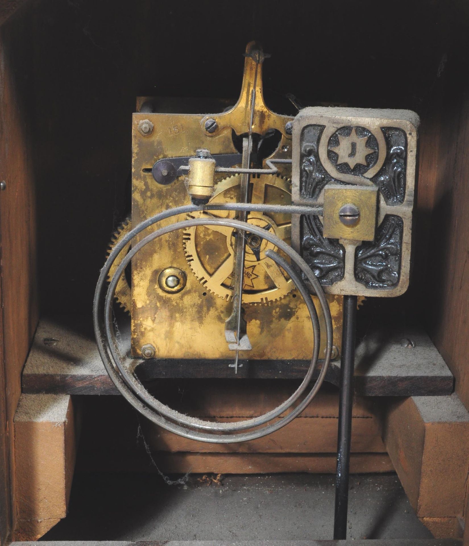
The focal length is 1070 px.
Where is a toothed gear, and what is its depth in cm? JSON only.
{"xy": [222, 241], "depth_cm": 50.2}
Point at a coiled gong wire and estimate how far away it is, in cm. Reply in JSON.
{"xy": [124, 363], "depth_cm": 51.1}
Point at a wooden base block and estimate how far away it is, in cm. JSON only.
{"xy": [42, 462], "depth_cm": 49.4}
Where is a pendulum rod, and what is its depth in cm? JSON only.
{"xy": [240, 242], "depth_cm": 48.9}
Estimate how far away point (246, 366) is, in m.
0.520
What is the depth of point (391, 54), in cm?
57.5
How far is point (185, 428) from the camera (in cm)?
48.8
